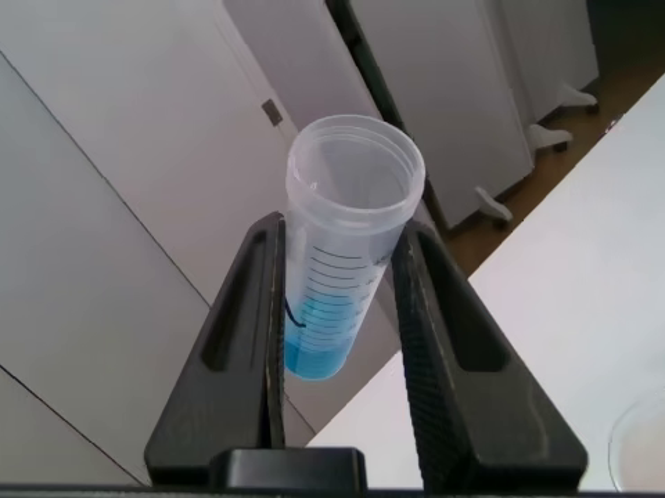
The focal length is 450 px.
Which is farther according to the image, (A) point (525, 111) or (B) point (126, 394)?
(A) point (525, 111)

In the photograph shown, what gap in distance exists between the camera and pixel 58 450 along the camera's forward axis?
36.71 inches

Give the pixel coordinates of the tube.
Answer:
[330,325]

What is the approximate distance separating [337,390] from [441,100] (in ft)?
3.322

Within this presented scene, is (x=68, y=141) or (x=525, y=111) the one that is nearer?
(x=68, y=141)

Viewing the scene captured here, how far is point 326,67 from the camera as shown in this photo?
97.9 centimetres

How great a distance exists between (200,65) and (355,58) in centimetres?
82.3

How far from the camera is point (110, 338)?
3.159 feet

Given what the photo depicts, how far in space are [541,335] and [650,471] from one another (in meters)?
0.201

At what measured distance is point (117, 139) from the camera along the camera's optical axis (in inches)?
33.69

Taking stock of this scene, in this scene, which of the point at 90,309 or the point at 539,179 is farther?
the point at 539,179

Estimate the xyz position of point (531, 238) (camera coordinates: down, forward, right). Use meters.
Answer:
(-0.010, 0.463, 0.197)

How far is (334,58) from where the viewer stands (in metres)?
0.970

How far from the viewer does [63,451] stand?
0.937 meters

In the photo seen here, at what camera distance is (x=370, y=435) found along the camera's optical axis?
0.367 metres

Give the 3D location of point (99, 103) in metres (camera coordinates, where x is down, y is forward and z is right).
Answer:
(-0.279, 0.815, -0.446)

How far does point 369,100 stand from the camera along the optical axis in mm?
1024

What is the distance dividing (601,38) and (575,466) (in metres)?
2.787
